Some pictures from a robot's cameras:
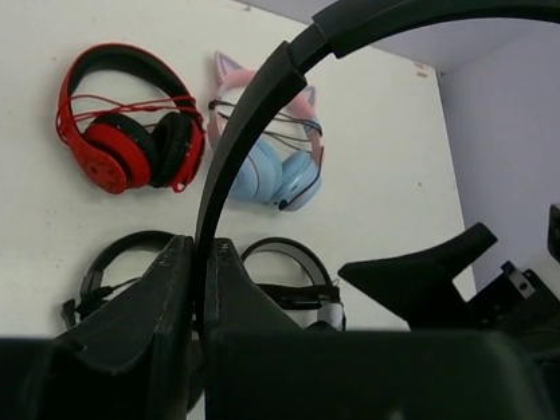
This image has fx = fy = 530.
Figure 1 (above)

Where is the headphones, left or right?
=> Left.
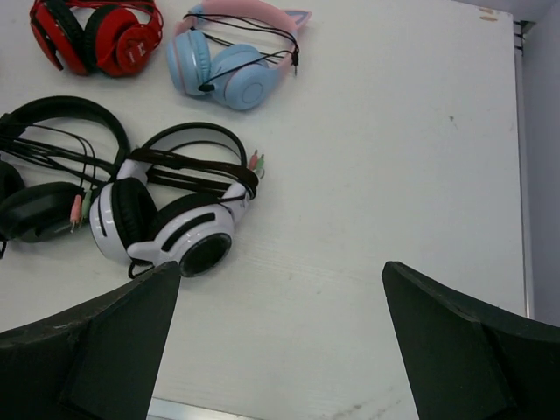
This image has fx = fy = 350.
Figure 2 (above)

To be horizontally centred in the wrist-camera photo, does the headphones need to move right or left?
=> Right.
